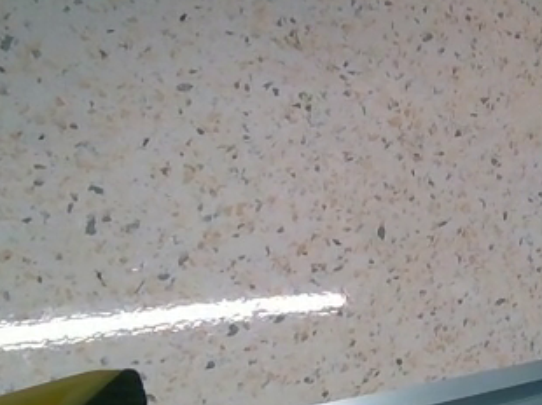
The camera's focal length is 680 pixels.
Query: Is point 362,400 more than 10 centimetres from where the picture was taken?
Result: Yes.
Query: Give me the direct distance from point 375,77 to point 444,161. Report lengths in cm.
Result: 4.6 centimetres.
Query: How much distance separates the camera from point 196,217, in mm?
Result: 216 millimetres.
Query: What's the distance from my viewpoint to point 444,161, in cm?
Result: 25.3 centimetres.
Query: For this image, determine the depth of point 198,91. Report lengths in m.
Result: 0.207 metres.
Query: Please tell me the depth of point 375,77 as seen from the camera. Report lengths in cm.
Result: 23.2 centimetres.
